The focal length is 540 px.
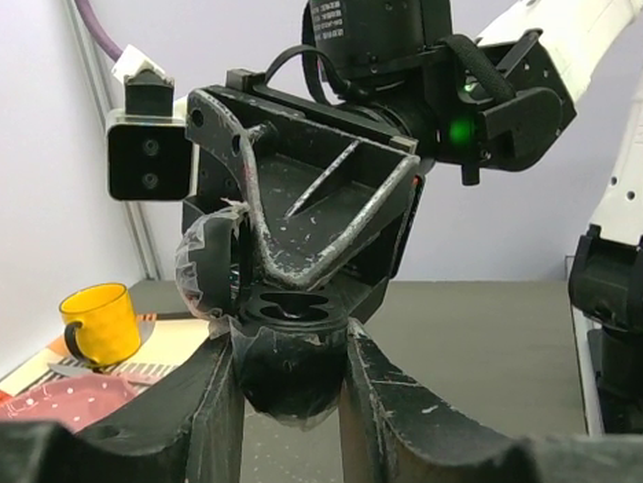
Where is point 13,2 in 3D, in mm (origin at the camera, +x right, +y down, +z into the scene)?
(-460, -357, 780)

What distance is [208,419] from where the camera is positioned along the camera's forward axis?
7.9cm

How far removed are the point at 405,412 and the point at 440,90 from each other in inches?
9.57

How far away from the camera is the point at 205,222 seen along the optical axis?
126 millimetres

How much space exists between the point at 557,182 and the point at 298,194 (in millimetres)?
654

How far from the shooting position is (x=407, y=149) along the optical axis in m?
0.20

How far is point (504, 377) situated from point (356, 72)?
0.39 metres

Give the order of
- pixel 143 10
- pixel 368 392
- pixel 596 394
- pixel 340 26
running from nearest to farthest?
pixel 368 392, pixel 340 26, pixel 596 394, pixel 143 10

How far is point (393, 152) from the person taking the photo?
0.640 feet

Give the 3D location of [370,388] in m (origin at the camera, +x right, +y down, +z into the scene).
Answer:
(0.008, 0.026, 0.094)

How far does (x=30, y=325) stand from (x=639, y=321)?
0.78m

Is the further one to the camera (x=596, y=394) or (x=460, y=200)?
(x=460, y=200)

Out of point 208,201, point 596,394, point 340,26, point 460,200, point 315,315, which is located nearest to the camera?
point 315,315

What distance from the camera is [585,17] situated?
1.075 feet

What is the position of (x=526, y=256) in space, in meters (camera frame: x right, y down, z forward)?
(0.298, 0.023, 0.798)

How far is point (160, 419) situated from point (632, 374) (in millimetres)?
488

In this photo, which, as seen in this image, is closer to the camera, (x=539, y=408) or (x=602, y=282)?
(x=602, y=282)

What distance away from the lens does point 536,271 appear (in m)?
0.80

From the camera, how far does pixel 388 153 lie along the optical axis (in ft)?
0.64

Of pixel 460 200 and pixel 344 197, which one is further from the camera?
pixel 460 200

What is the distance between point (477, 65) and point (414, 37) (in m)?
0.04

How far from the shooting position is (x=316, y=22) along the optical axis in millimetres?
277

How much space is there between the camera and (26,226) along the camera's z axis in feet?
2.58
